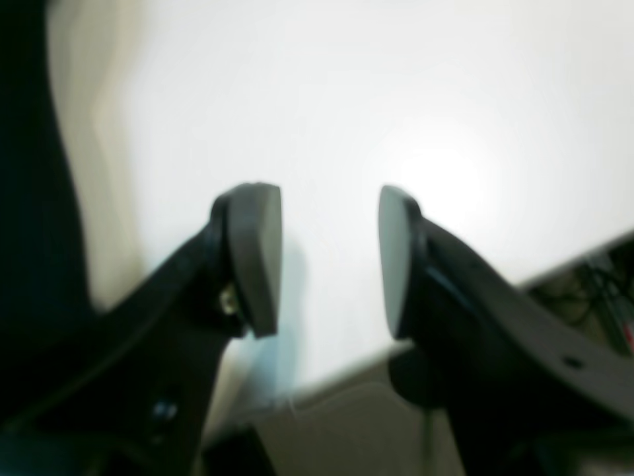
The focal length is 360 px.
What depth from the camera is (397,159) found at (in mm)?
196

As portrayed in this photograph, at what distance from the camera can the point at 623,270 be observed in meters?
1.00

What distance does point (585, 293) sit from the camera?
3.199 ft

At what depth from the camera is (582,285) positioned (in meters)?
0.98

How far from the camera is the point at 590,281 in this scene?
0.98m

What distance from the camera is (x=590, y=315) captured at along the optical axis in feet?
3.19
